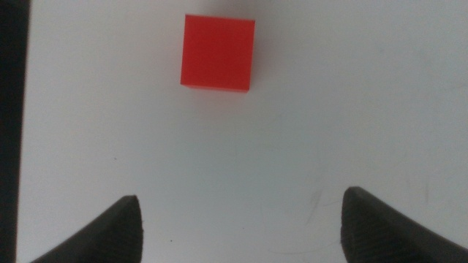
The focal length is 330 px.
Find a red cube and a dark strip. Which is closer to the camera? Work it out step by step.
Red cube: at (218, 50), depth ~ 22.7 cm
Dark strip: at (11, 131), depth ~ 28.4 cm
Compare the depths: 22.7 < 28.4
Closer: red cube
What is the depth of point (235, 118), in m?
0.288
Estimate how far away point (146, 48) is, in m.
0.280
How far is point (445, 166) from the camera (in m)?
0.288
